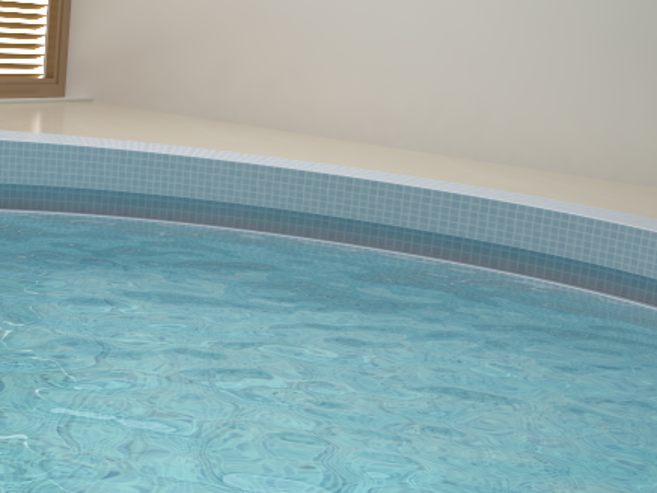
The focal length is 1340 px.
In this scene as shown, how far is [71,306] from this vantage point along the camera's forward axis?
4.64 metres

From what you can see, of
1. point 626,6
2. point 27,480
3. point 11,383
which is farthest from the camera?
point 626,6

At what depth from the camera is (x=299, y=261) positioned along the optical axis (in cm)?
590

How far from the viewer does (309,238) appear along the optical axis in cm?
646

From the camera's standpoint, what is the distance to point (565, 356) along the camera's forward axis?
183 inches

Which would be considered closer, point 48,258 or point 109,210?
point 48,258

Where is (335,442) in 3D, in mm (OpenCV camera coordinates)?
(18, 509, 3465)

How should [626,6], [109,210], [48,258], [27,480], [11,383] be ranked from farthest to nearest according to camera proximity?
[626,6] > [109,210] > [48,258] > [11,383] > [27,480]

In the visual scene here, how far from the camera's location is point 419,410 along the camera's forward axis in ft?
12.5

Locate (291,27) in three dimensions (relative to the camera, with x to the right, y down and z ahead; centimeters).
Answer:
(-24, -145, 901)

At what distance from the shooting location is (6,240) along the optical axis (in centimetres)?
566

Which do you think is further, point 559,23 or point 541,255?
point 559,23

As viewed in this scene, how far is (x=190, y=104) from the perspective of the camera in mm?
9363

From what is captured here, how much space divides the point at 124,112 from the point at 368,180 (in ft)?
10.6

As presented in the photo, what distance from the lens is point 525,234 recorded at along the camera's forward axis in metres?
6.06

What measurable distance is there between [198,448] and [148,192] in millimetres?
3286

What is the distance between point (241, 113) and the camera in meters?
9.22

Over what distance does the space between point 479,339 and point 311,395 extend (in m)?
1.09

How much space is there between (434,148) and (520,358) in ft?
14.0

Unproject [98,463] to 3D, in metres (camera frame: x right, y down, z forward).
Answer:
(-0.53, 0.51, 3.14)

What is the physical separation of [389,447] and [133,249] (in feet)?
8.35

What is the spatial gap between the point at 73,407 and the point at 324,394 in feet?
2.44
